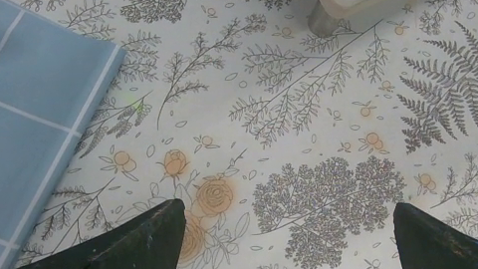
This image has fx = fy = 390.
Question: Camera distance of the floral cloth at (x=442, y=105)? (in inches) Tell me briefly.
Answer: It's about 14.1 inches away.

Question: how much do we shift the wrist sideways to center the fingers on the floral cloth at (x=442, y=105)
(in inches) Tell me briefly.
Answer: My estimate is 5.5 inches right.

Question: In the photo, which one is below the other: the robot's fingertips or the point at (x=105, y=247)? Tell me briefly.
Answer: In the photo, the point at (x=105, y=247) is below the robot's fingertips.

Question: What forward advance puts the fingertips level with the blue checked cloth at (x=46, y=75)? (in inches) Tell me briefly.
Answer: That'd be 5.8 inches.

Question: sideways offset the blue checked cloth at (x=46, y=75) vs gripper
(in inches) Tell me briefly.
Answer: My estimate is 7.0 inches left.

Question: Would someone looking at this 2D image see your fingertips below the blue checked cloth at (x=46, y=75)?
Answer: Yes.

